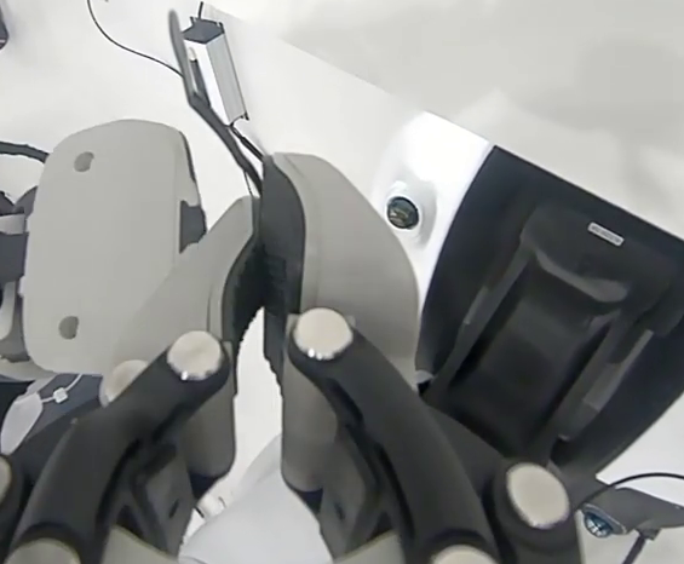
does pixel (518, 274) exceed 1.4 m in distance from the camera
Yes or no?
no
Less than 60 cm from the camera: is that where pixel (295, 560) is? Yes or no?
yes
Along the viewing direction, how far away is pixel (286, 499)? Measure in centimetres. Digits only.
45.2
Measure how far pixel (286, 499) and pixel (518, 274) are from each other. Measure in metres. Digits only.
0.471
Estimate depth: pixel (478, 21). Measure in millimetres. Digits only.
190
